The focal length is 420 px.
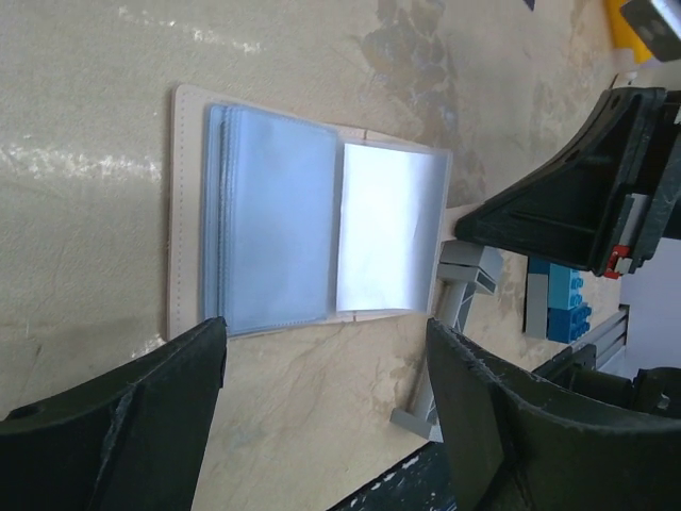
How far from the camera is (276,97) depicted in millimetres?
191

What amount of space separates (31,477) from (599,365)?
2.327 feet

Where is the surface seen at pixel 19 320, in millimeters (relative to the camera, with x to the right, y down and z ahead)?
(-106, 20, 133)

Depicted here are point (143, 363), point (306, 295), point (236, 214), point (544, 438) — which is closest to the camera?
point (544, 438)

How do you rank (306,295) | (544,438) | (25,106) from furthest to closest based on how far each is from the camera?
(306,295)
(25,106)
(544,438)

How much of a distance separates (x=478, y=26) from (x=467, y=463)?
0.311 meters

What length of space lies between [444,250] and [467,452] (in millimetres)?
206

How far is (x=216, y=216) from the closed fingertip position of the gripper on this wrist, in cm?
6.4

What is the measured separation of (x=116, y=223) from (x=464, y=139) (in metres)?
0.243

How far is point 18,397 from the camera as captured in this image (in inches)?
5.30

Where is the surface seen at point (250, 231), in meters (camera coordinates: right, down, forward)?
(-0.041, -0.012, 0.175)

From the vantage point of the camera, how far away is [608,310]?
2.104 ft

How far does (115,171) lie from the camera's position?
0.148m

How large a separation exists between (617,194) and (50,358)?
26.8 centimetres

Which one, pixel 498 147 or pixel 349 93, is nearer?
pixel 349 93

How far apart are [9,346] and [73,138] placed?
0.071m

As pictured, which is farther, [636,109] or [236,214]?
[636,109]

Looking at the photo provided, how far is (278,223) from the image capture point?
185mm

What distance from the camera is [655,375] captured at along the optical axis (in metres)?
0.427

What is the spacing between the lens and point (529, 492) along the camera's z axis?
6.8 cm

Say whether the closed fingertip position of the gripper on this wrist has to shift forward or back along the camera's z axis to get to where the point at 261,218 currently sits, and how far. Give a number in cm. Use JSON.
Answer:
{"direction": "forward", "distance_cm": 3.0}

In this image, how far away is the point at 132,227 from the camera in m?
0.154

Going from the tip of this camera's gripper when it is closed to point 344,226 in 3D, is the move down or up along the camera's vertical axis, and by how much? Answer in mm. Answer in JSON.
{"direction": "up", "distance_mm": 41}

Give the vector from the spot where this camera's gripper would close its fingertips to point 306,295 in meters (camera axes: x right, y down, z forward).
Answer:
(-0.011, -0.007, 0.051)

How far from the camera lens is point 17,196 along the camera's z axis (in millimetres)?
130

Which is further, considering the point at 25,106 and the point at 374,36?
the point at 374,36

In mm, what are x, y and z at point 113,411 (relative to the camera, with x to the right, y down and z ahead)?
(-42, 28, 74)
